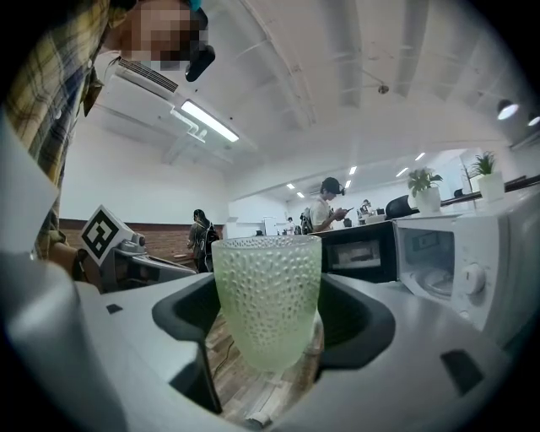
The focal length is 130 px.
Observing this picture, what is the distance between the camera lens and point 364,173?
3972 mm

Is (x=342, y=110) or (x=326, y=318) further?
(x=342, y=110)

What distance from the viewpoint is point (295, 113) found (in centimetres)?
231.8

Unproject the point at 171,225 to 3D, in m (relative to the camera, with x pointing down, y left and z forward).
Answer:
(0.295, 2.267, 2.482)

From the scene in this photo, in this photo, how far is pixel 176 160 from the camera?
8.635ft

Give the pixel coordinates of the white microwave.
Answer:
[472, 262]

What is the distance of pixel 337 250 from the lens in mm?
489

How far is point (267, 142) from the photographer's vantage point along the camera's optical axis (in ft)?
10.510

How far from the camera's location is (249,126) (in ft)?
8.515

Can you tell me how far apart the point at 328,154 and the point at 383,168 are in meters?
2.679

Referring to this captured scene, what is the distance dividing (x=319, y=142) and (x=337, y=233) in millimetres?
2990

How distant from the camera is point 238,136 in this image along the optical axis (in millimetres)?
2276

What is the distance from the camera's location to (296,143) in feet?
9.681

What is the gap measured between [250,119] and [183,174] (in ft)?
6.839

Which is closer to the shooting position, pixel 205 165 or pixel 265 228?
pixel 205 165

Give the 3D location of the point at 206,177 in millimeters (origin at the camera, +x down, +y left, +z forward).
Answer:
(-1006, 1843, 3348)

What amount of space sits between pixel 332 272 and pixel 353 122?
3456 mm
